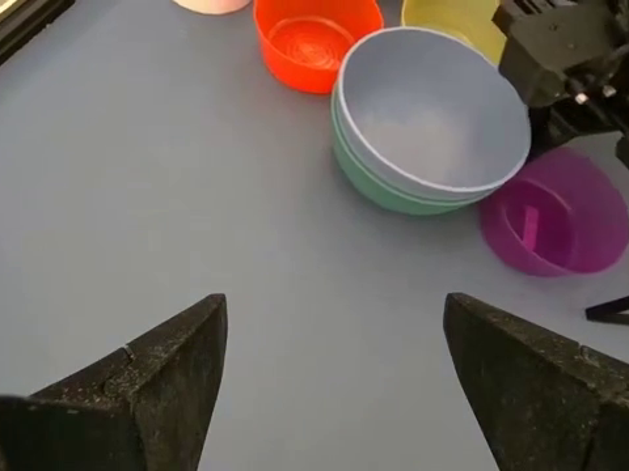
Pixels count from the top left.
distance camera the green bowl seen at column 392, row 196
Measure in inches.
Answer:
12.4 in or so.
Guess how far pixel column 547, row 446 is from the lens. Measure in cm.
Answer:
The depth is 7.0 cm.
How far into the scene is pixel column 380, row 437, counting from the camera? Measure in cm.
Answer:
Roughly 31.2 cm.
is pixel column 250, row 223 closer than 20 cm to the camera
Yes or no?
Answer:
no
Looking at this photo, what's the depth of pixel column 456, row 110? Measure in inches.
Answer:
Around 14.8 in.
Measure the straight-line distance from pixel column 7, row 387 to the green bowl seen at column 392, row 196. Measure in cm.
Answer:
Around 29.8 cm, point to point.
